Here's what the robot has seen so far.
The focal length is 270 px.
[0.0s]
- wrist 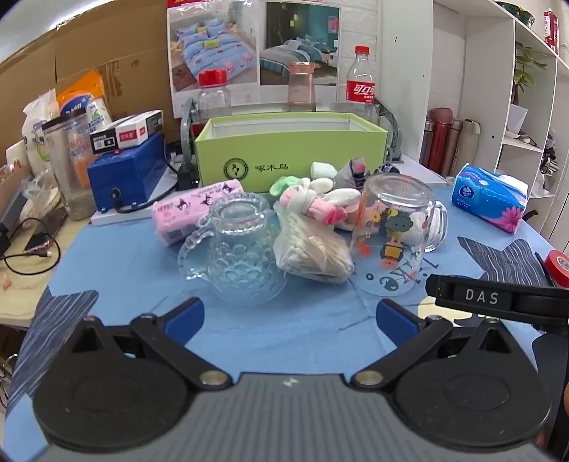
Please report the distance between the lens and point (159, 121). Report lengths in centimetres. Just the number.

45.8

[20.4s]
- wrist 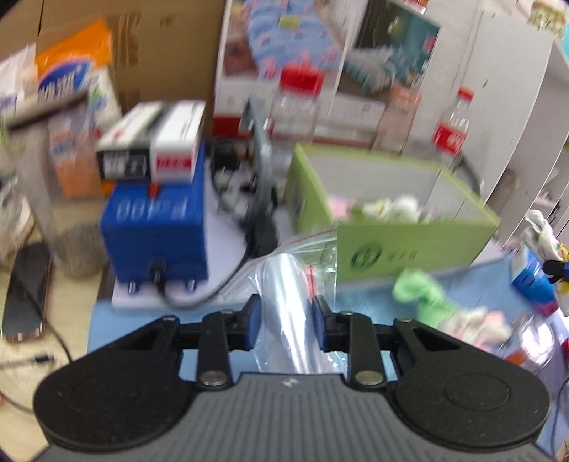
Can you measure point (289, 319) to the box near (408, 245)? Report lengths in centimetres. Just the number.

18.2

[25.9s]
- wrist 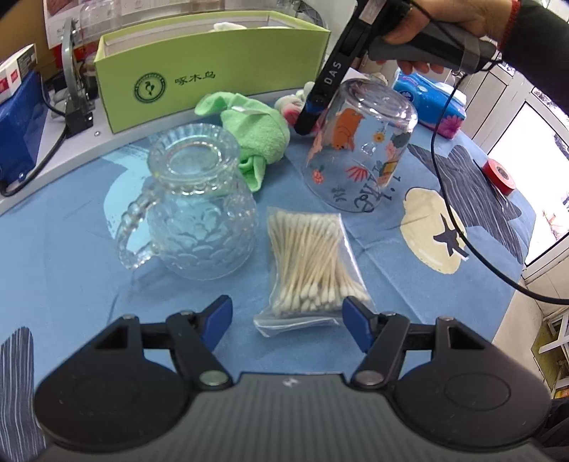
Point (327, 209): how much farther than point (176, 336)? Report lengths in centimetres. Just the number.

15.0

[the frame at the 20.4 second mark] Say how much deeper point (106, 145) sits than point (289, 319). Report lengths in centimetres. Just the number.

4.4

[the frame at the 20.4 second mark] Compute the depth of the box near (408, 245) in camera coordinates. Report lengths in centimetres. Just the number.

26.9

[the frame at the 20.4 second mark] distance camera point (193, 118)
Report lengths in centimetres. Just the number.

26.0

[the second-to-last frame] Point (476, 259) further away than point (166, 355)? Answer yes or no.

Yes.

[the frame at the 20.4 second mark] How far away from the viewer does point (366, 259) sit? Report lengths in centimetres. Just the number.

26.7

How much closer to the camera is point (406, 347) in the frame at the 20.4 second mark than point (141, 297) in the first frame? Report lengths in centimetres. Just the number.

16.1

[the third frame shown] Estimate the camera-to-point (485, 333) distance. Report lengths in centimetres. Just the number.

18.8

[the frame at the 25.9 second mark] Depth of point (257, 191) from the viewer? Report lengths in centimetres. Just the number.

22.6

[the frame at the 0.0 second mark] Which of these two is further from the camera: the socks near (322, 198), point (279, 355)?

socks near (322, 198)

